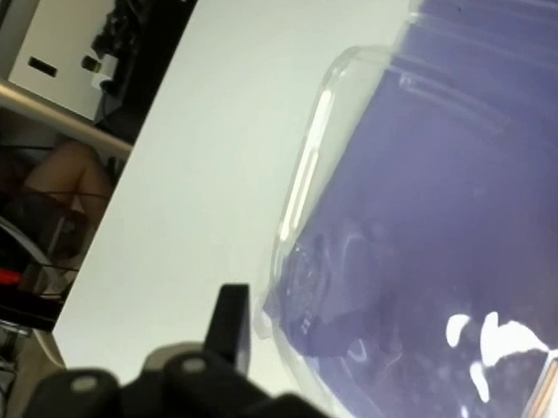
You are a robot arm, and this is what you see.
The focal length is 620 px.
Question: How far into the scene is the spot at (x=60, y=208), counting from the camera?
A) 382.8 centimetres B) 220.3 centimetres
Answer: B

Question: depth of the spot at (x=366, y=26)
A) 75.7 centimetres B) 35.0 centimetres
Answer: B

Question: Need to know the nearer one: the spot at (x=468, y=269) or the spot at (x=420, y=159).
A) the spot at (x=468, y=269) B) the spot at (x=420, y=159)
Answer: A

Question: camera to the spot at (x=405, y=28) longer than camera to the spot at (x=25, y=166)?
A) No B) Yes
Answer: A

